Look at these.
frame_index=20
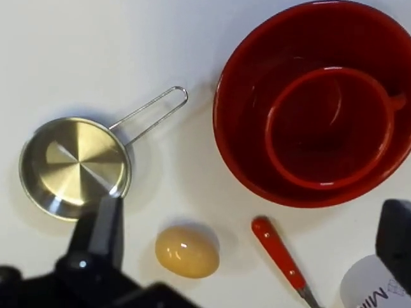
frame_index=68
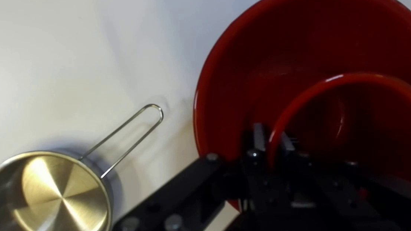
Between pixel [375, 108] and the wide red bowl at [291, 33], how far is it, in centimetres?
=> The distance is about 7.6cm.
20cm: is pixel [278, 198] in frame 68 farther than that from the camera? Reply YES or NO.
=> NO.
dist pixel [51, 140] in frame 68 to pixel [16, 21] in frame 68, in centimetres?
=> Best guess: 10.0cm.
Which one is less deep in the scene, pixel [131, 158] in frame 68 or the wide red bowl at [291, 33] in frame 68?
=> Going with the wide red bowl at [291, 33] in frame 68.
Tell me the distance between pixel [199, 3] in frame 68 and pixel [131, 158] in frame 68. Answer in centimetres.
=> My estimate is 14.3cm.
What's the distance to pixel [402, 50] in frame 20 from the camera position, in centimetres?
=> It's roughly 35.0cm from the lens.
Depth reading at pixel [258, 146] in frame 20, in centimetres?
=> Roughly 41.1cm.
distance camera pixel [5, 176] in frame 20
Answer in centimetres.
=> Estimated at 43.7cm.
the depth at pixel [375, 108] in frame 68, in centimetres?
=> 17.8cm or so.
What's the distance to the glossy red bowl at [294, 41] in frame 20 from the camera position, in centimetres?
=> It's roughly 38.6cm from the lens.
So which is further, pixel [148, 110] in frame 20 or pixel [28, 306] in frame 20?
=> Pixel [148, 110] in frame 20 lies farther out.
